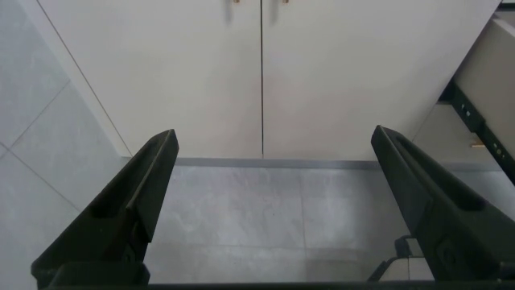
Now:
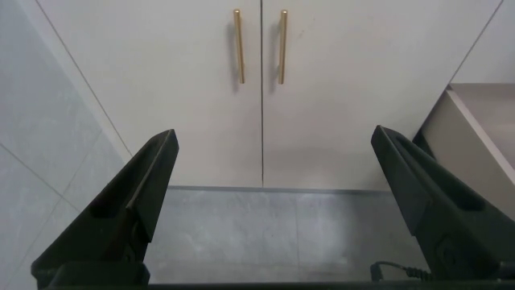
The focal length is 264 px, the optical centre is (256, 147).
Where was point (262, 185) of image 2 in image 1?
[263, 157]
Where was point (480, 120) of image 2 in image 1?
out of view
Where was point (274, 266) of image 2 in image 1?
[276, 248]
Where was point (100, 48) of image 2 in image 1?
out of view
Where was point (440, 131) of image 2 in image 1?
[480, 74]
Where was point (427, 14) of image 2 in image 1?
out of view
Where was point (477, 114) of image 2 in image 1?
out of view
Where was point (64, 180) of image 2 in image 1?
[13, 131]
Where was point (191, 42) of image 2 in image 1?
out of view
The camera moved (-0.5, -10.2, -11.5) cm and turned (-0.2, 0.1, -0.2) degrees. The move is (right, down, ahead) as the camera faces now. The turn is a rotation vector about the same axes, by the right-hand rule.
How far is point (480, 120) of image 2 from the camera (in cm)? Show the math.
In image 1: out of view, so can't triangulate
Estimated depth ≈ 63.0 cm
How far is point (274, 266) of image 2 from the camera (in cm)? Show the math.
In image 1: (276, 248)
Lens distortion: small
With the camera's turn undone = (276, 248) rotated by (0.2, -0.1, 0.2) degrees = (275, 247)
Parallax in y = 247 - 266 = -19 px
Pixels from centre = 247 - 147 = 100 px
Depth = (focal length × move down - pixels from centre × move ahead) / parallax = (264 × (-10.2) - 100 × (-11.5)) / (-19) = (-2692.8 - (-1150)) / (-19) = -1542.8 / (-19) = 81.2 cm
